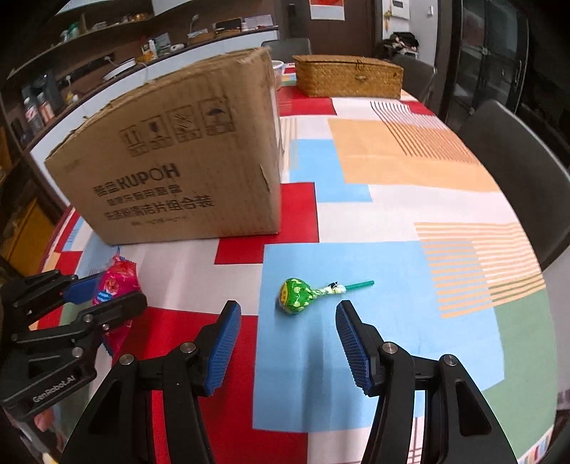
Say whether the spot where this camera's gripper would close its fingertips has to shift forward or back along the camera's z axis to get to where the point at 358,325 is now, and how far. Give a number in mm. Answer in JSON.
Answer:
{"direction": "back", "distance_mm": 34}

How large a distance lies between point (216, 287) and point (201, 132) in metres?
0.123

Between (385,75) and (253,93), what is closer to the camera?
(253,93)

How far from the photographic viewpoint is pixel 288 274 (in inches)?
7.10

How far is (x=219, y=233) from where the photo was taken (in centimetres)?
19.8

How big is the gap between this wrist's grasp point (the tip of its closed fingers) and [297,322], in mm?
35

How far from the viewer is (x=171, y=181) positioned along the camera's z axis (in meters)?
0.142

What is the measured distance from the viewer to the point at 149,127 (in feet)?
0.334

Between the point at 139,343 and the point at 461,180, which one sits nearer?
the point at 139,343

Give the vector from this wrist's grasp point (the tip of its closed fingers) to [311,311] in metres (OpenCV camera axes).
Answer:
(0.016, 0.013, 0.031)

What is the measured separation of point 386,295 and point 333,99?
1.410ft

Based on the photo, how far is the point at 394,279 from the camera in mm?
167

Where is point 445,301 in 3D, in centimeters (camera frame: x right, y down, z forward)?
(13.5, 4.7, 14.9)

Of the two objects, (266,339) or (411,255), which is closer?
(266,339)

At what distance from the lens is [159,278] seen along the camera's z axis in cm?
18.9

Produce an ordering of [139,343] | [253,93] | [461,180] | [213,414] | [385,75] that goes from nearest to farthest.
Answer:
[253,93] → [213,414] → [139,343] → [461,180] → [385,75]

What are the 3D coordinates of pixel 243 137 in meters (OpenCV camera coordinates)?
(-0.026, -0.063, 0.117)

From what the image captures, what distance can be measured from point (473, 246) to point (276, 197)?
0.213 metres

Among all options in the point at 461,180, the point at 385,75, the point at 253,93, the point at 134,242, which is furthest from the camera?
the point at 385,75

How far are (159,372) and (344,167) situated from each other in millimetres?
267

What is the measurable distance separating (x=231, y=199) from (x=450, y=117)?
6.551ft

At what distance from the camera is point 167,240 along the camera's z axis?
208mm

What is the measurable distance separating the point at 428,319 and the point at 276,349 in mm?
122

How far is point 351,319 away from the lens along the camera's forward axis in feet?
0.327

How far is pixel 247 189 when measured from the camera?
152mm

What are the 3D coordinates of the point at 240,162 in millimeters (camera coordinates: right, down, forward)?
(-31, -53, 132)

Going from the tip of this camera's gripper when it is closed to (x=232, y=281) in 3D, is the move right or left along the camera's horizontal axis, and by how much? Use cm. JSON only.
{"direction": "left", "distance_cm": 4.9}
